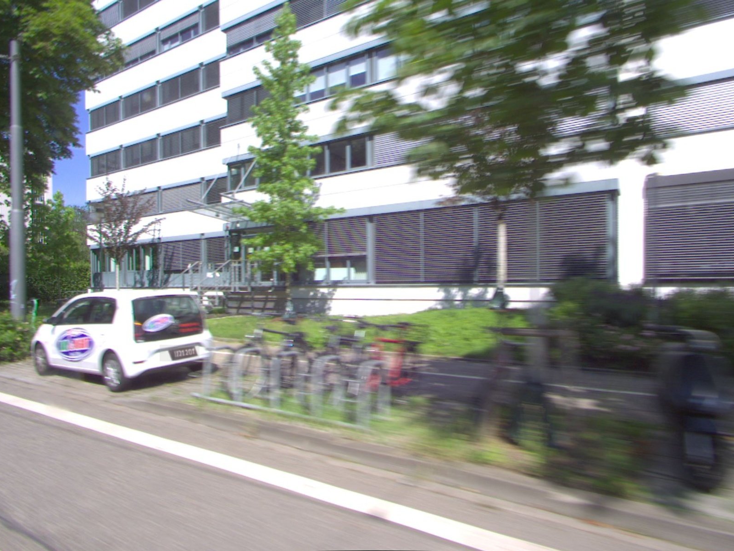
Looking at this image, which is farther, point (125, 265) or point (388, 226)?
point (125, 265)

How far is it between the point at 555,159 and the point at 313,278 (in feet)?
51.8

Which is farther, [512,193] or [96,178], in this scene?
[96,178]

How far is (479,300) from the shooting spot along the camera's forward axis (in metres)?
15.1

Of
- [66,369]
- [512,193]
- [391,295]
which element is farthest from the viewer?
[391,295]

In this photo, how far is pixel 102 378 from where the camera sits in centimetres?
767

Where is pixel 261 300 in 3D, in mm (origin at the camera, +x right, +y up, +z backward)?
(-4807, -1116, -20624)

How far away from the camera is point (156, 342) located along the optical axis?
274 inches

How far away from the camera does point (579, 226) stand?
44.7 ft

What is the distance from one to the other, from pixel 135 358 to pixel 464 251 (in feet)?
37.7

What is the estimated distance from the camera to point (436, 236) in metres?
16.3

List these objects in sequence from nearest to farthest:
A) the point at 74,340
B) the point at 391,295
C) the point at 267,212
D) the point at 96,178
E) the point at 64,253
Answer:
the point at 74,340
the point at 267,212
the point at 391,295
the point at 64,253
the point at 96,178

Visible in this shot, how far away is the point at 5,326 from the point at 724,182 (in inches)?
734

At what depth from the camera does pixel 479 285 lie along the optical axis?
15053 millimetres

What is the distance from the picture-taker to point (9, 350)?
32.0 ft

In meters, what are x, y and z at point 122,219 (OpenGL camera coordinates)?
(-12.72, 2.81, -23.66)

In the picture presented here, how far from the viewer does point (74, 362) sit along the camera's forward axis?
7445 millimetres

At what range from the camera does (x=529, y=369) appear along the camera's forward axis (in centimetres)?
774

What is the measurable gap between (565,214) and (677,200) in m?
3.23

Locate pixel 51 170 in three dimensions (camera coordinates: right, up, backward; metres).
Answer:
(-9.82, 3.16, -14.21)

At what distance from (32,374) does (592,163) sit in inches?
369

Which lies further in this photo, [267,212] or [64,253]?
[64,253]

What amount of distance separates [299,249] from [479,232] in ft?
19.7
